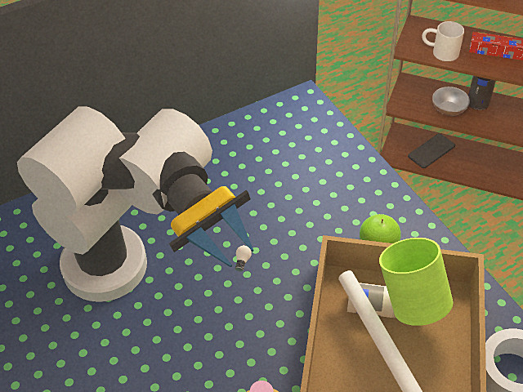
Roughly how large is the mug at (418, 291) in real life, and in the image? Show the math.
Physical size ≈ 13.1 cm
Opposite edges: (406, 240), (427, 324)
Apparent size = √((427 - 406)² + (324 - 240)²) = 87 px
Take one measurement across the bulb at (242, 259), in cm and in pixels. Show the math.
Physical size ≈ 3.3 cm
Opposite edges: (242, 270), (244, 246)
Apparent size = √((244 - 242)² + (270 - 246)²) = 24 px
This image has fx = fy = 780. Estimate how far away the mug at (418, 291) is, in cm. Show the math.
Distance = focal length × physical size / apparent size = 780 × 13.1 / 87 = 117.4 cm
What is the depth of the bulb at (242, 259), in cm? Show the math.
Distance = focal length × physical size / apparent size = 780 × 3.3 / 24 = 107.2 cm
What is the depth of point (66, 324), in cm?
127.3
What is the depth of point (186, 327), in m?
1.264
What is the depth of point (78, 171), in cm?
107.6
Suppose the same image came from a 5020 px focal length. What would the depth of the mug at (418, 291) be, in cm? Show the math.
Distance = focal length × physical size / apparent size = 5020 × 13.1 / 87 = 755.9 cm
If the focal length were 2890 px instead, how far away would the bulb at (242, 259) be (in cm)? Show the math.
Distance = focal length × physical size / apparent size = 2890 × 3.3 / 24 = 397.4 cm
